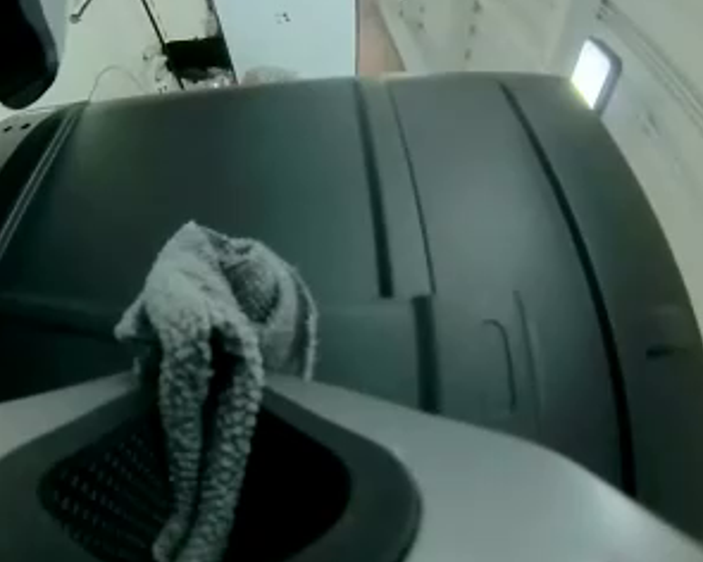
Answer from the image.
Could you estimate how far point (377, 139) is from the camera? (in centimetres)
28.9
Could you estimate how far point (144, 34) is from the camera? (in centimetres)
216.5
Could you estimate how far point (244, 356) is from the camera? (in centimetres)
8.7
